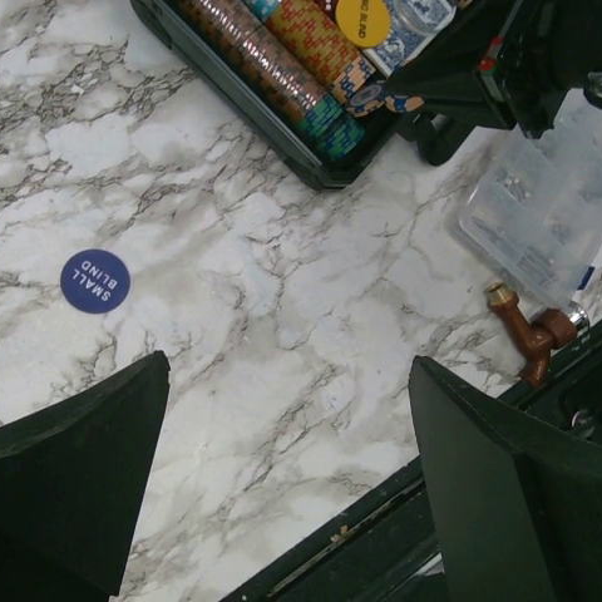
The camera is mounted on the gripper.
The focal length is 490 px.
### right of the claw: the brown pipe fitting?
Yes

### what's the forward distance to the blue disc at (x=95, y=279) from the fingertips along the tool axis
Approximately 6.6 in

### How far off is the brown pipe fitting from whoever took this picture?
Approximately 18.2 in

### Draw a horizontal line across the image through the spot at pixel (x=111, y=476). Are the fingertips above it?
Yes

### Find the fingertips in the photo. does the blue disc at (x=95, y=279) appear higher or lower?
Higher

